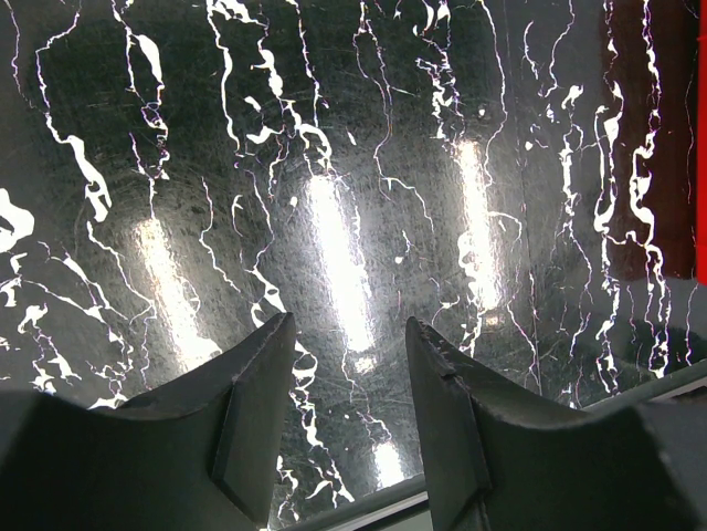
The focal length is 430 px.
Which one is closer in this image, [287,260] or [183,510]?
[183,510]

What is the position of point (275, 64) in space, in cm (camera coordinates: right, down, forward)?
(-5.1, -13.2, 27.6)

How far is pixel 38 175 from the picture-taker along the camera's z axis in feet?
0.838

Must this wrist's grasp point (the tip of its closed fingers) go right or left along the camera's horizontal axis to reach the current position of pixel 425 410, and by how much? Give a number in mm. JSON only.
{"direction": "right", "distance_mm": 21}

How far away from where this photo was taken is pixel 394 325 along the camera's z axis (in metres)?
0.340

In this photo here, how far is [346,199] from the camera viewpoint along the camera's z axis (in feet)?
1.010

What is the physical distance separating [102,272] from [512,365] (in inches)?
12.99

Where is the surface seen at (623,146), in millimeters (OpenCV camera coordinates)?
(226, -104, 359)

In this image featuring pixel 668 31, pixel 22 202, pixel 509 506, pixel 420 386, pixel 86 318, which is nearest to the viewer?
pixel 509 506

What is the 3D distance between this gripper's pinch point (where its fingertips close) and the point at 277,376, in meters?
0.037

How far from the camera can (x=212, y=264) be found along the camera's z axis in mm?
294

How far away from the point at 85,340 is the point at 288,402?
0.147 m

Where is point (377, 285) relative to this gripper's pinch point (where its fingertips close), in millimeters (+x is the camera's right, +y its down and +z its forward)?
(19, -7, 180)

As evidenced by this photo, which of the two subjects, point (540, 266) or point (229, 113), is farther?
point (540, 266)

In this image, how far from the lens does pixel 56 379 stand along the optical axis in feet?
0.930

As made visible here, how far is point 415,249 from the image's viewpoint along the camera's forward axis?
0.330m

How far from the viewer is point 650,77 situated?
351 mm

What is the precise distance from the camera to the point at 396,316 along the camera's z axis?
0.339m

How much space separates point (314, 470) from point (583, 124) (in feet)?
1.168

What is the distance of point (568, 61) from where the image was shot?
1.080 ft

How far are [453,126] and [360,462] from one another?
0.917ft

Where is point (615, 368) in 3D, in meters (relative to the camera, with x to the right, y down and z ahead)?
(0.253, 0.096, 0.414)

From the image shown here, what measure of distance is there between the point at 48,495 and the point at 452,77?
328 mm

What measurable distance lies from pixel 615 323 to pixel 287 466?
32.2cm

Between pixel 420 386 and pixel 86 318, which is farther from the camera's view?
pixel 86 318

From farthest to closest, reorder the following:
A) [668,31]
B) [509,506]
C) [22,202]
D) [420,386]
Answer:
[668,31], [22,202], [420,386], [509,506]

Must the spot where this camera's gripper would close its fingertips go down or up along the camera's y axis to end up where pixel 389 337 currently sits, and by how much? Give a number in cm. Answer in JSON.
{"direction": "down", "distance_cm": 3.5}
